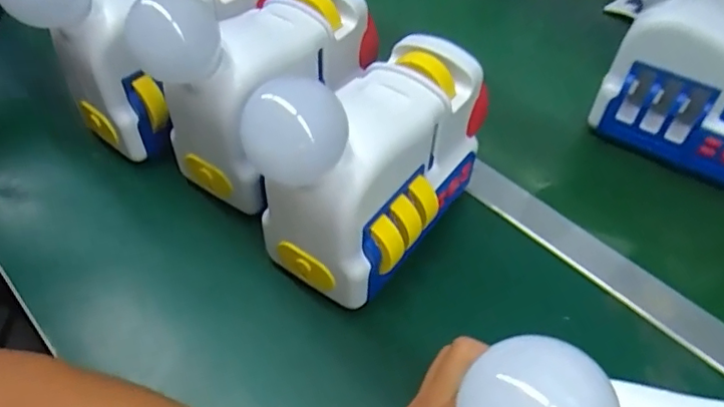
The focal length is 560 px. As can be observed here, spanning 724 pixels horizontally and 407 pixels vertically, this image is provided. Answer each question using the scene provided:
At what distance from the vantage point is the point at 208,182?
483 mm

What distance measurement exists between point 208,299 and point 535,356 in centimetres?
44.6

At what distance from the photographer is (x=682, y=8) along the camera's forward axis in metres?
0.49

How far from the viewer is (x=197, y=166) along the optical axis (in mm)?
476

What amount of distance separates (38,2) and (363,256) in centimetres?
30.1

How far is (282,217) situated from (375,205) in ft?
0.24

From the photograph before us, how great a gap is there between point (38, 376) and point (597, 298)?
1.373 ft

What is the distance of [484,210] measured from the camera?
525 mm

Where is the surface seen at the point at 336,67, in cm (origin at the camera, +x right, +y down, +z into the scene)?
(-2.2, -11.8, 48.8)

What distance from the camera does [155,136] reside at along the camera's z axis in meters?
0.51

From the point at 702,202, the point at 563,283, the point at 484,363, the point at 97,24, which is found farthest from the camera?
the point at 702,202

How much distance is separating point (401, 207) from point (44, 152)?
15.56 inches

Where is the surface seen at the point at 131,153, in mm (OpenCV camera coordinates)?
(-214, -46, 521)

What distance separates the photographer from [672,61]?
1.687ft

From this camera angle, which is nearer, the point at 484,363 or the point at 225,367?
the point at 484,363

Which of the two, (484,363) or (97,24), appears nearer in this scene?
(484,363)

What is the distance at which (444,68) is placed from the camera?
440 mm

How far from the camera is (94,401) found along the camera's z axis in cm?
33.0

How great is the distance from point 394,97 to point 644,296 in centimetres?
26.3

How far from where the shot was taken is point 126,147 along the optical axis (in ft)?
1.70

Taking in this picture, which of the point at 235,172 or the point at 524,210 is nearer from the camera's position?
the point at 235,172

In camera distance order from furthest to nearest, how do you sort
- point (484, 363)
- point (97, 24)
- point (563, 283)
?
point (563, 283) → point (97, 24) → point (484, 363)

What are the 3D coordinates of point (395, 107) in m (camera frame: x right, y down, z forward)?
(0.024, -0.067, 0.393)
